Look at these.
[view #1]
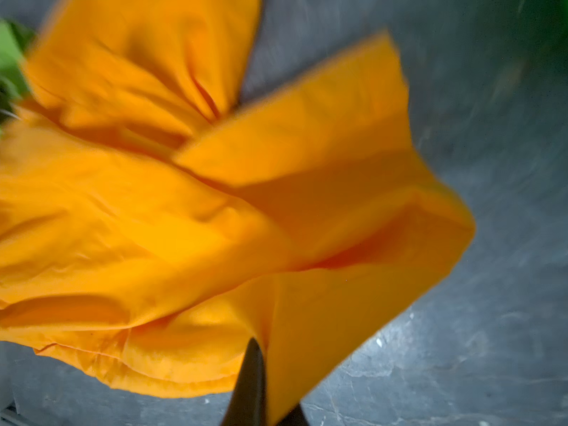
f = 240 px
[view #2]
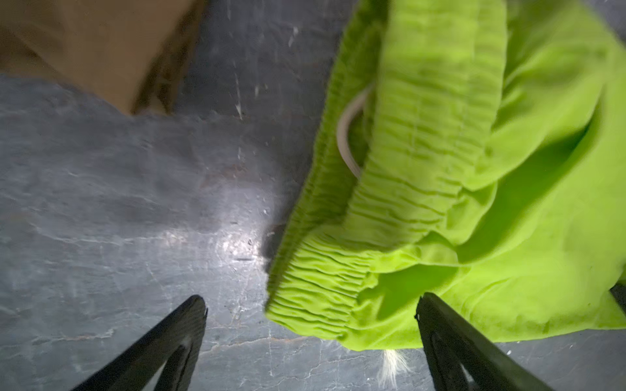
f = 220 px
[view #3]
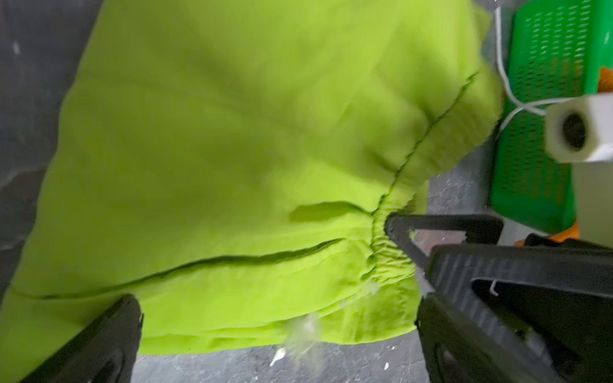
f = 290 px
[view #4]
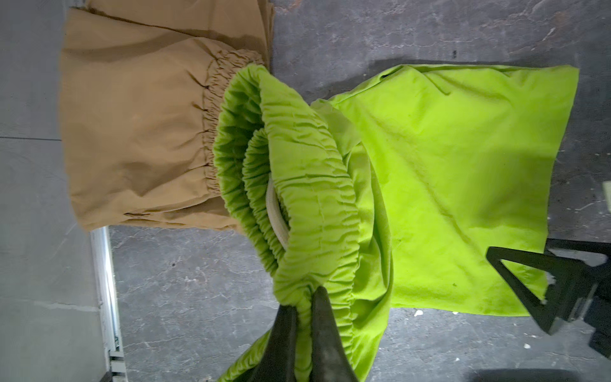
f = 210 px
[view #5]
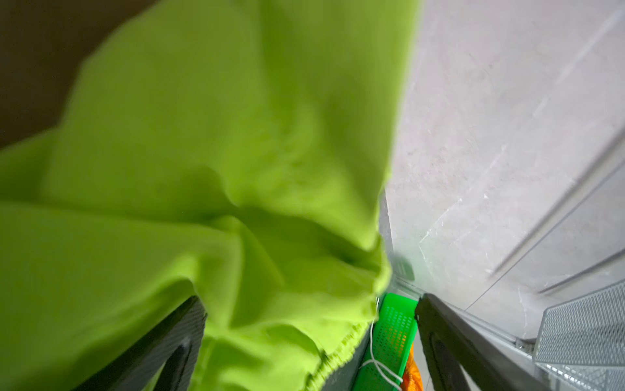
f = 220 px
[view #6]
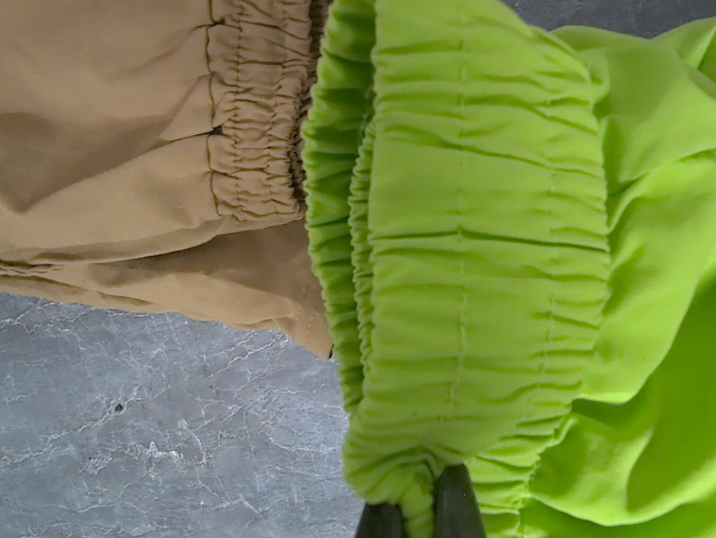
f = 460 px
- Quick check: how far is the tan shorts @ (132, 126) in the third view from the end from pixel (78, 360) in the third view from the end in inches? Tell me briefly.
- 16.2 in or so.
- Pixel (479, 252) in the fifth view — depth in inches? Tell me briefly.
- Its depth is about 17.2 in.
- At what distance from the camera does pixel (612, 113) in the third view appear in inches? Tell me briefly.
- 5.8 in.
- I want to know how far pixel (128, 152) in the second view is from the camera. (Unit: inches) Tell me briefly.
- That's 4.0 in.
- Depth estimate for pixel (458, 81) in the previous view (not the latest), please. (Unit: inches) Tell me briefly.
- Approximately 8.5 in.
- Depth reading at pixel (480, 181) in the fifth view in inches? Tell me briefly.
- Maybe 11.7 in.
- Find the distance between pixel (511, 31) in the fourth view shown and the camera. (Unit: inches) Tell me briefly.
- It's about 10.4 in away.
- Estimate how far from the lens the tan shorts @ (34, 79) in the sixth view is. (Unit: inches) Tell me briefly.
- 9.2 in or so.
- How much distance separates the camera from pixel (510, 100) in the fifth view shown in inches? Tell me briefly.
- Somewhere near 8.1 in.
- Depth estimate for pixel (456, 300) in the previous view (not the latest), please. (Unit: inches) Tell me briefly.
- Its depth is about 28.7 in.
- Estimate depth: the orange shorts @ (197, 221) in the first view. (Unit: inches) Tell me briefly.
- About 7.3 in.
